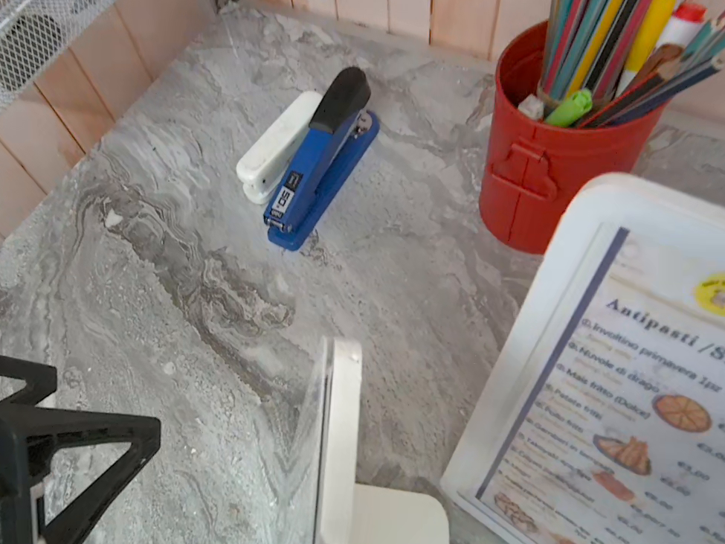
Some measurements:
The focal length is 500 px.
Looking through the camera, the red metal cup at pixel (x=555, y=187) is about 34 cm away.
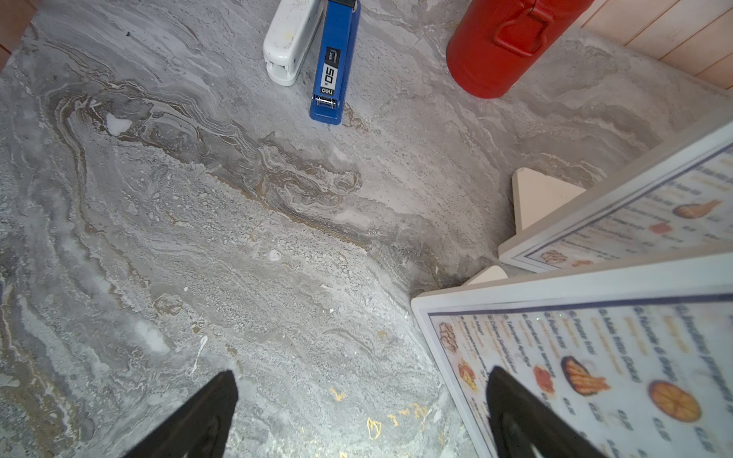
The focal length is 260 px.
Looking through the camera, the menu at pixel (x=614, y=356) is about 12 cm away.
